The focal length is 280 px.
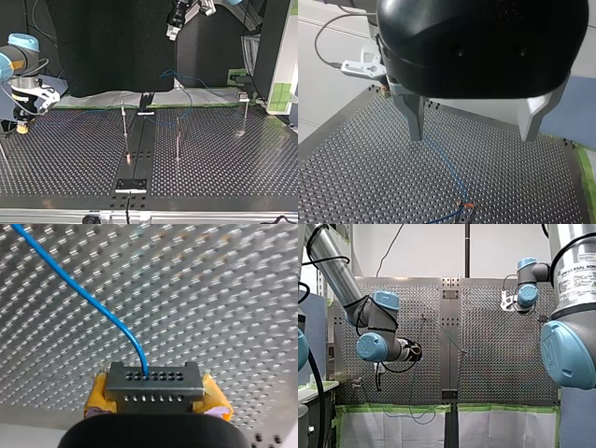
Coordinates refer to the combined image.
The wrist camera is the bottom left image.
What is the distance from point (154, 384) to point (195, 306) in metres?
0.192

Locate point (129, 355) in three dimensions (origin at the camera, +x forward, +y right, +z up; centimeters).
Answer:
(36.6, -2.6, -2.6)

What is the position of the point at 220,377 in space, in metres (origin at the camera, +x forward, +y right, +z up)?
(0.371, 0.095, -0.055)

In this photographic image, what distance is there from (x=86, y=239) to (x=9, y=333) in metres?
0.174

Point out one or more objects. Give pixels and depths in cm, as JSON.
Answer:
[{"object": "connector", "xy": [154, 384], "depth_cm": 12.7}]

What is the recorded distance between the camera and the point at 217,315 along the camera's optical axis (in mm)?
309

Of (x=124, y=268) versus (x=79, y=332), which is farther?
(x=79, y=332)

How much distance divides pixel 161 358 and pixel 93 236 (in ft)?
0.553

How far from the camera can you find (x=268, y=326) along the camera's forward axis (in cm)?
31.1

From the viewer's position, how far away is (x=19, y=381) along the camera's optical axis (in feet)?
1.386

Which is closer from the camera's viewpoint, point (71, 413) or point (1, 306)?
point (1, 306)

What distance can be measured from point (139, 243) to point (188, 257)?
0.160 feet

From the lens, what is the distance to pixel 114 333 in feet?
1.123

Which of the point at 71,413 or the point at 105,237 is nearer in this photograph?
the point at 105,237

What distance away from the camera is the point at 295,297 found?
11.24 inches

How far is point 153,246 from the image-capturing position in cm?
26.8

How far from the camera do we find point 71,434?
86 millimetres

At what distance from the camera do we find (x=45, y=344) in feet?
1.202
